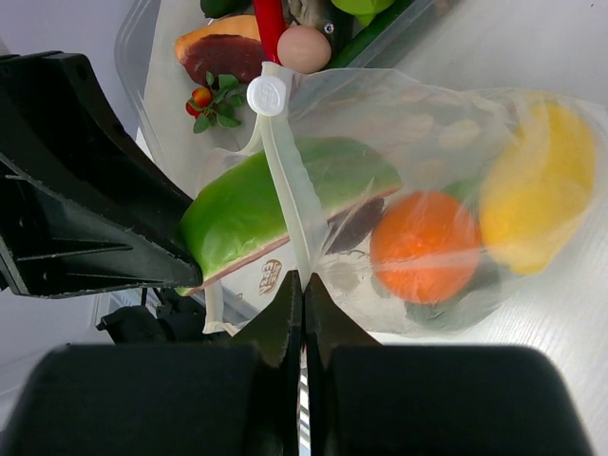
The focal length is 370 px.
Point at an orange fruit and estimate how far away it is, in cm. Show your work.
Position in the image: (425, 246)
Opposite edges: (392, 293), (460, 203)
Apparent size = sqrt((460 - 392)**2 + (293 - 203)**2) = 113 px
Physical size ~ 9.2 cm
Distance from the camera = focal length * physical size / apparent size = 370 * 9.2 / 113 = 30.1 cm
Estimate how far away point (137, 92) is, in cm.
51.9
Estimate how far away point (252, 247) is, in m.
0.18
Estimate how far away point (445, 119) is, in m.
0.34
